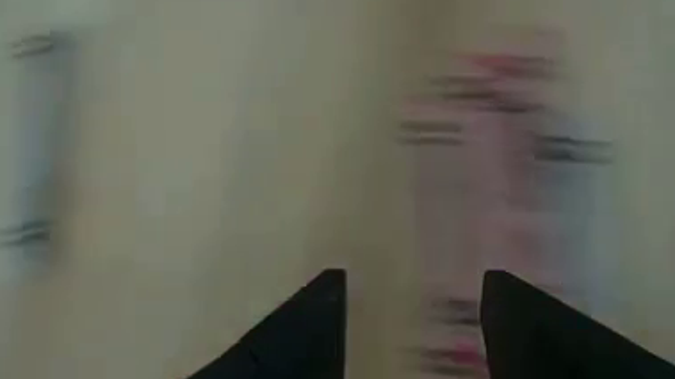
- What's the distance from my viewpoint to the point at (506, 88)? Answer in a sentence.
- The point at (506, 88) sits 16.1 centimetres from the camera.
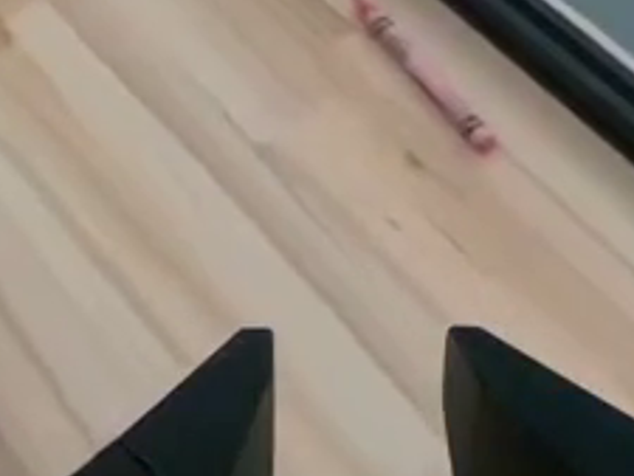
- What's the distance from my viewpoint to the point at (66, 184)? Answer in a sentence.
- The point at (66, 184) sits 36.0 centimetres from the camera.
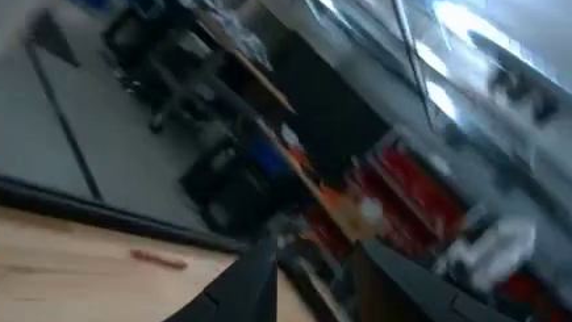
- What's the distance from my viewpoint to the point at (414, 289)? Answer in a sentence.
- The point at (414, 289) sits 7.5 centimetres from the camera.
